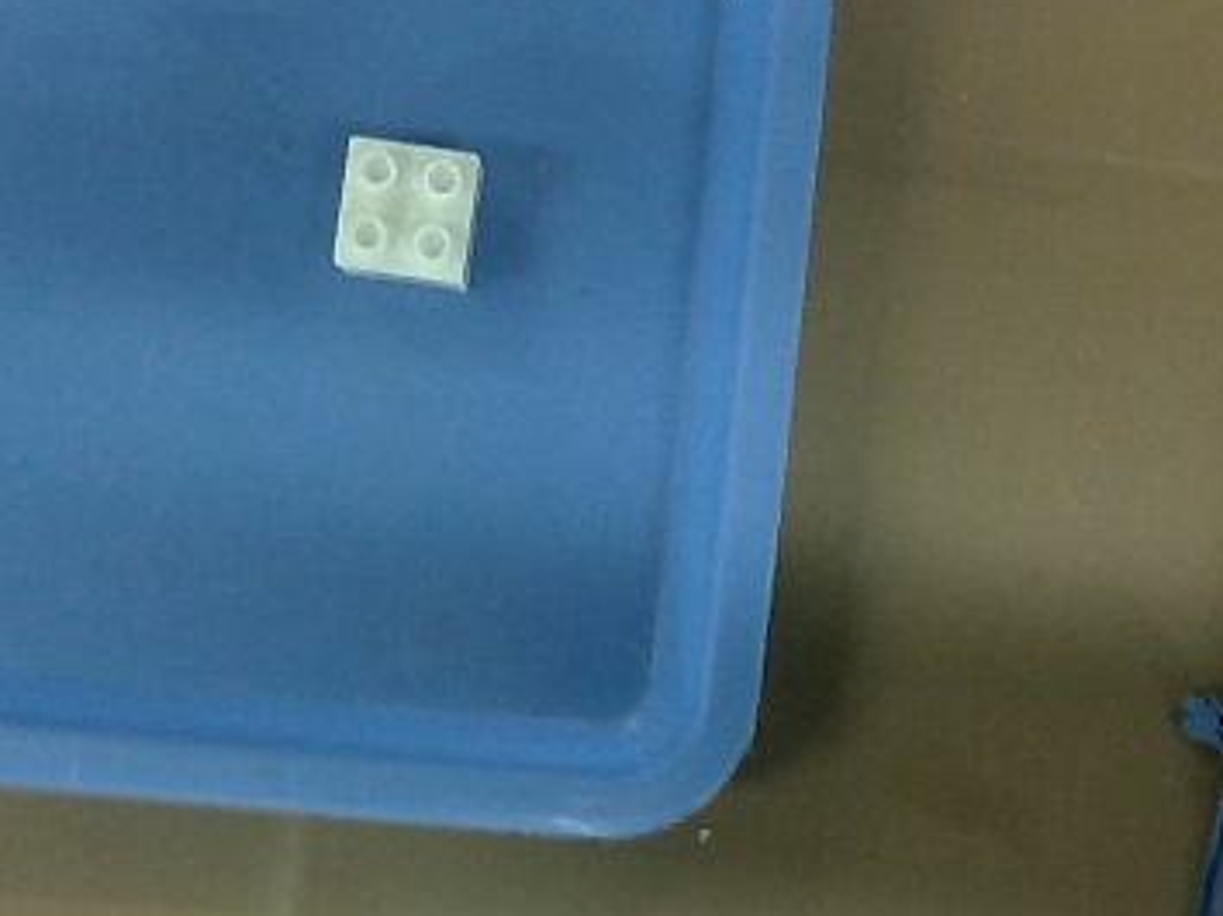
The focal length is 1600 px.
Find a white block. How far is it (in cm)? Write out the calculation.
Position in the image: (409, 195)
Endpoints: (399, 277), (417, 147)
Size in the image = √((417 - 399)² + (277 - 147)²) = 131 px
Real size ≈ 3.2 cm
Distance from the camera = focal length × real size / size in the image = 1600 × 3.2 / 131 = 39.1 cm
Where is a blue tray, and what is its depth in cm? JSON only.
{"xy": [70, 489], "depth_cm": 41.2}
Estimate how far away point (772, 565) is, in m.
0.393
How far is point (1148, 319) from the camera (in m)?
0.426
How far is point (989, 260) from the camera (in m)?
0.423
